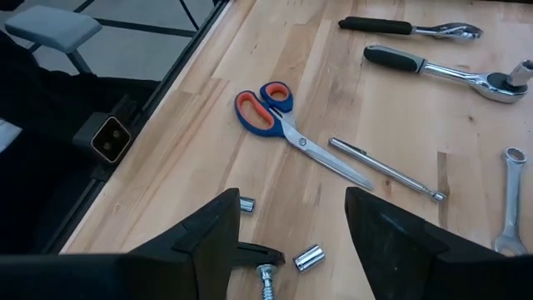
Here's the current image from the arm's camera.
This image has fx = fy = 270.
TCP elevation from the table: 16.8 centimetres
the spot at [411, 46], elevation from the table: 0.0 centimetres
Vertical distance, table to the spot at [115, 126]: 3.9 centimetres
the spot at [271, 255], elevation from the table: 1.8 centimetres
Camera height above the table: 27.0 centimetres
